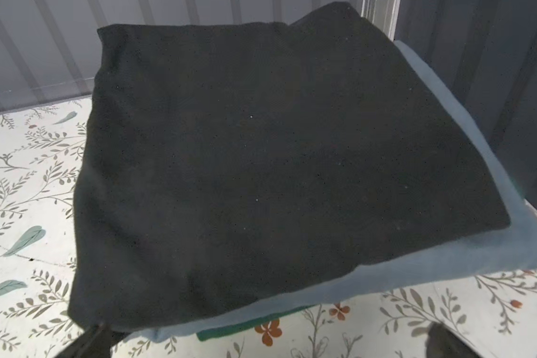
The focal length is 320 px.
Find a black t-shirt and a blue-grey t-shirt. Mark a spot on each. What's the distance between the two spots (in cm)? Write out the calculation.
Black t-shirt: at (274, 159), depth ≈ 18.5 cm
Blue-grey t-shirt: at (470, 264), depth ≈ 17.0 cm
Gap in the image plane ≈ 11.7 cm
Depth gap = 18.5 - 17.0 = 1.5 cm
Distance = √(gap in the image plane² + depth gap²) = √(11.7² + 1.5²) = 11.8 cm
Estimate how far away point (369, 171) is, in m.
0.18
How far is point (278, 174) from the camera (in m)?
0.18
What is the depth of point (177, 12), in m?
0.41
